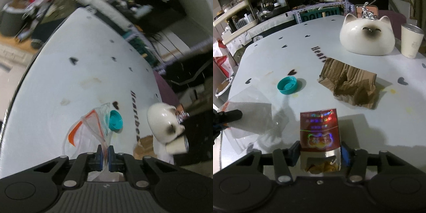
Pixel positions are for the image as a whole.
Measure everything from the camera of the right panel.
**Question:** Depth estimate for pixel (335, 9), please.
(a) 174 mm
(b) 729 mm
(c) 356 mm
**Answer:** b

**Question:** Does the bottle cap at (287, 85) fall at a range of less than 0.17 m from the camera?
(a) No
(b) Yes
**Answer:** a

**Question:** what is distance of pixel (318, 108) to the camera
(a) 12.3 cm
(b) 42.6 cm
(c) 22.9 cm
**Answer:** c

